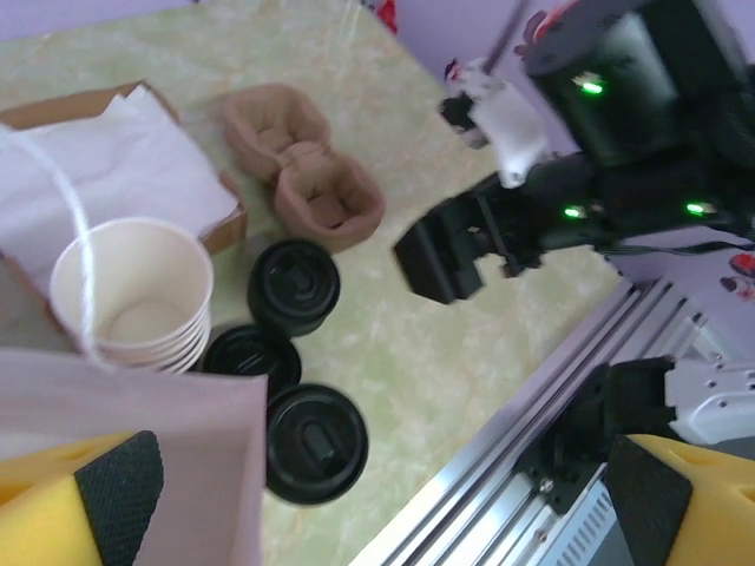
If I'm looking through this camera, how far away is the black lid at (x=319, y=441)?
The camera is 33.6cm from the black lid at (x=319, y=441).
The black lid at (x=319, y=441): lateral and vertical shift needed to align the TCP?
Roughly 4.7cm to the left and 19.3cm down.
